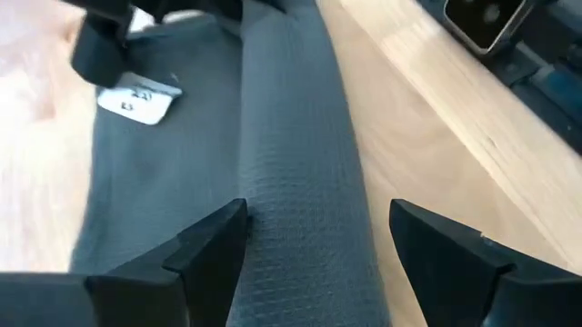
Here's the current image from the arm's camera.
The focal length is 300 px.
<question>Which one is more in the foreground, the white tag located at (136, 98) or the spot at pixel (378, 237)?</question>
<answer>spot at pixel (378, 237)</answer>
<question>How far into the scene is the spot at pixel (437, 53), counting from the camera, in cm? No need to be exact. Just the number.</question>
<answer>20</answer>
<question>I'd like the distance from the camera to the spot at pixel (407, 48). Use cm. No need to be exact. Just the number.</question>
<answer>20</answer>
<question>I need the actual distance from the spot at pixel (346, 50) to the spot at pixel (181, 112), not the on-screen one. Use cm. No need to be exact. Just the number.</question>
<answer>12</answer>
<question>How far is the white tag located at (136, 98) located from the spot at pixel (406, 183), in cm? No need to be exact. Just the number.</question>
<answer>18</answer>
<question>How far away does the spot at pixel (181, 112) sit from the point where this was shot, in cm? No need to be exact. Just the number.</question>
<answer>19</answer>
